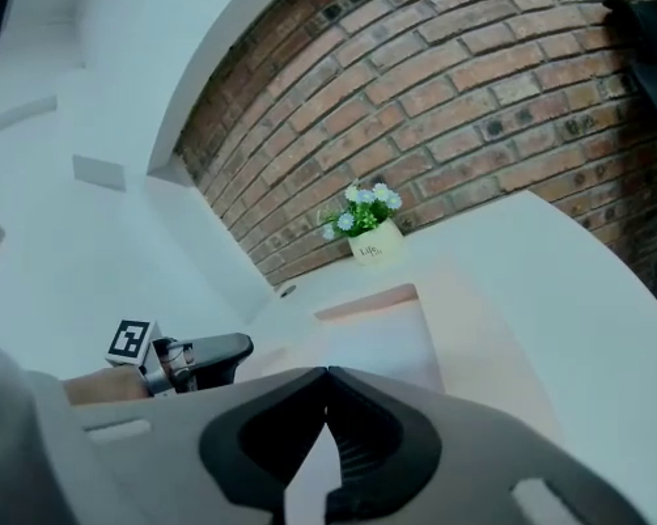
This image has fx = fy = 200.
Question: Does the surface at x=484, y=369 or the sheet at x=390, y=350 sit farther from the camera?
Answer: I think the sheet at x=390, y=350.

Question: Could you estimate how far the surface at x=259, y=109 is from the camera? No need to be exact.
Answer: It's roughly 44 centimetres from the lens.

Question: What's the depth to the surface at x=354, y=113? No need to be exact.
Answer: It's 38 centimetres away.

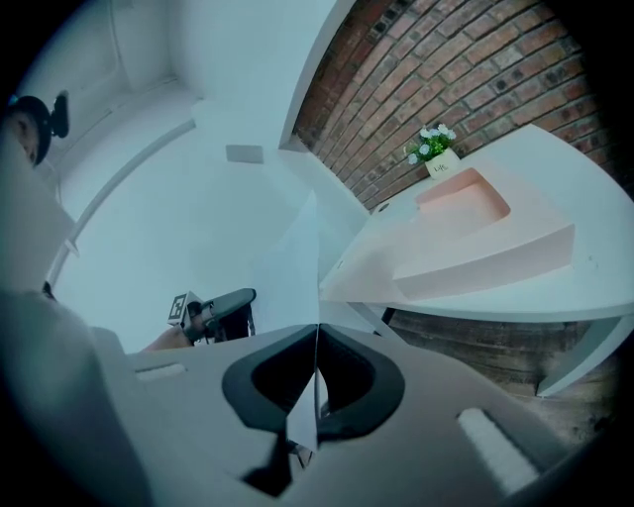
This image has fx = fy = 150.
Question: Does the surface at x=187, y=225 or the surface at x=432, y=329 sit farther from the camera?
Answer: I think the surface at x=432, y=329.

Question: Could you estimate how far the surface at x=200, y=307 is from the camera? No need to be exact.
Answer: It's roughly 22 centimetres from the lens.

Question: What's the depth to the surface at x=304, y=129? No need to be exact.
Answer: It's 71 centimetres away.

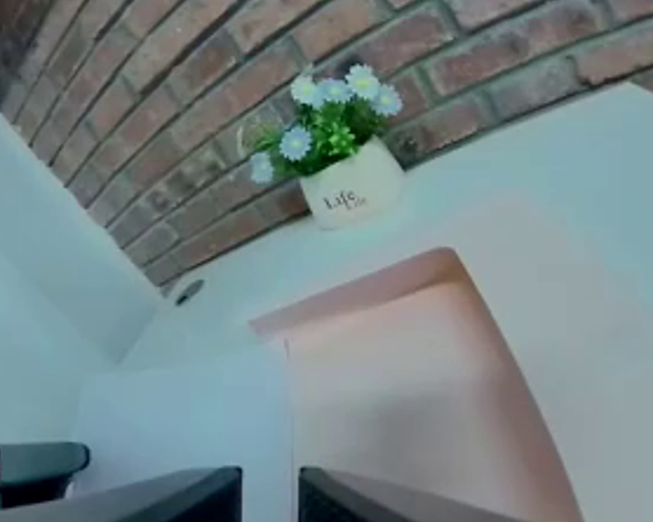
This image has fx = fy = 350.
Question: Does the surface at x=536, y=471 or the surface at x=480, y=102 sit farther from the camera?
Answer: I think the surface at x=480, y=102.

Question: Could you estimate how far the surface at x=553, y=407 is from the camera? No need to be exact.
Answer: It's roughly 11 centimetres from the lens.

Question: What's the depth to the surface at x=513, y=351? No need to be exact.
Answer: It's 13 centimetres away.

